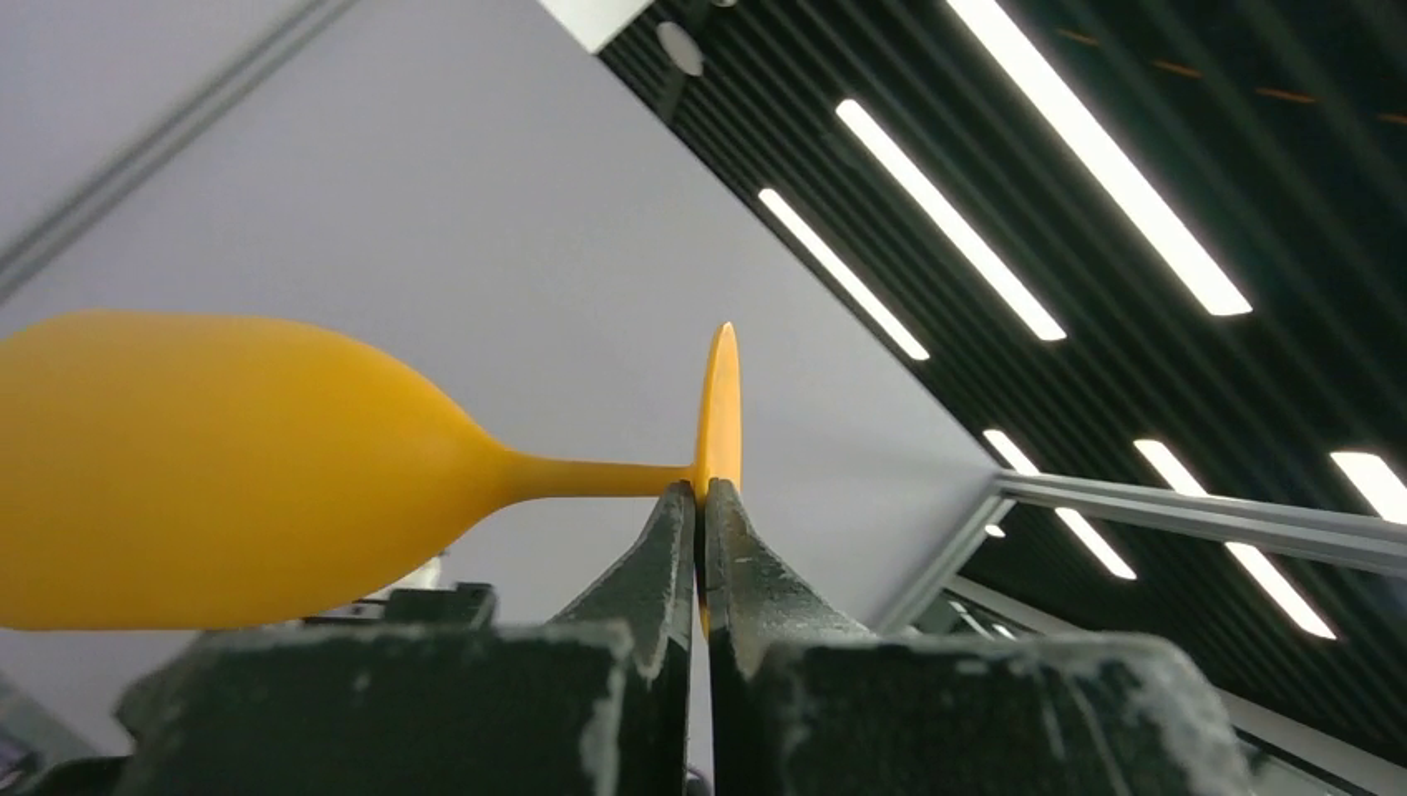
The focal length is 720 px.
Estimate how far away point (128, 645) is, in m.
0.771
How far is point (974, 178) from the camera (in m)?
2.408
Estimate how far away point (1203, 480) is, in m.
2.468
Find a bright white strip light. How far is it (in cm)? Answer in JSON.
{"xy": [847, 274], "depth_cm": 333.1}
